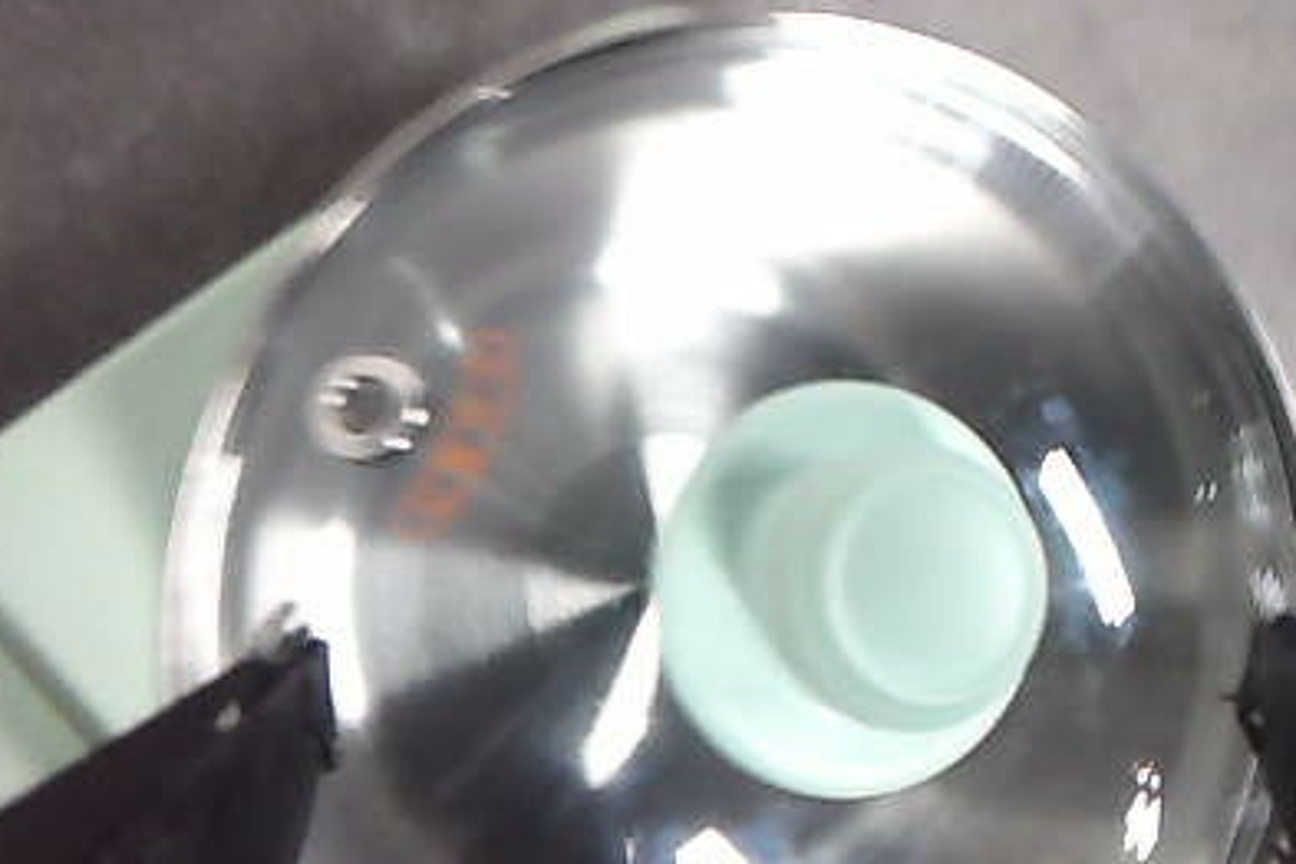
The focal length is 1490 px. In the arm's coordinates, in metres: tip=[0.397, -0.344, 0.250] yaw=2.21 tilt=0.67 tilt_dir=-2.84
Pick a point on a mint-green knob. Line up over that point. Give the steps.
Mint-green knob: at (852, 585)
Spot straight below the gripper: (687, 687)
Error right in the image ≈ 0.012 m
Error up in the image ≈ 0.010 m
Image right, in the arm's axes = (cos(yaw), sin(yaw)) = (cos(2.21), sin(2.21)) = (-0.597, 0.803)
Image up, in the arm's axes = (-sin(yaw), cos(yaw)) = (-0.803, -0.597)
Move = error right · image right + error up · image up = 0.012 · (-0.597, 0.803) + 0.010 · (-0.803, -0.597) = (-0.015, 0.004) m
Goal = tip + move = (0.397, -0.344) + (-0.015, 0.004) = (0.382, -0.340) m
Length of the move = √((-0.015)² + 0.004²) = 0.016 m
Lined up already (within 0.02 m)? 0.016 < 0.02, so yes
